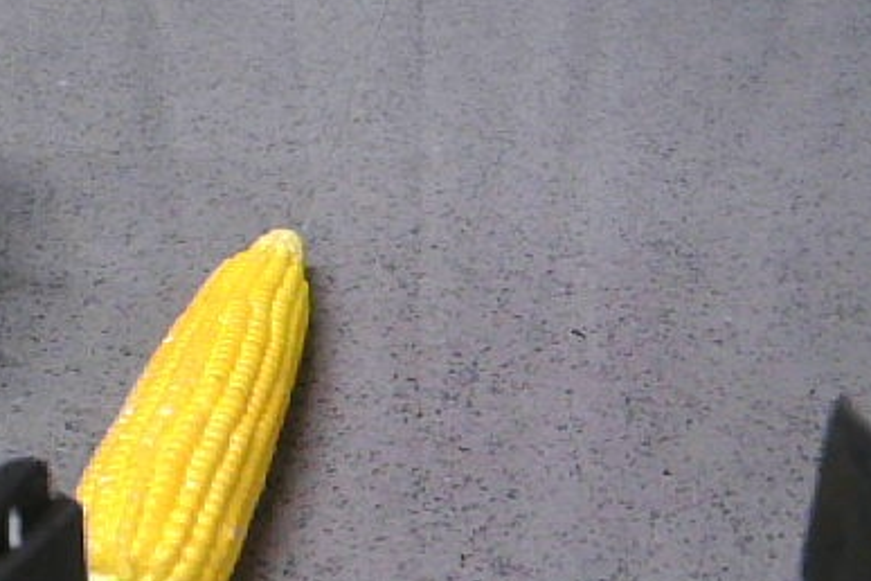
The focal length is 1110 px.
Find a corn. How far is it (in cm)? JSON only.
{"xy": [172, 483], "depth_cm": 31.7}
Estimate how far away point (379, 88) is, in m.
0.602
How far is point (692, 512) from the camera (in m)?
0.371
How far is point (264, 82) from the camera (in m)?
0.607
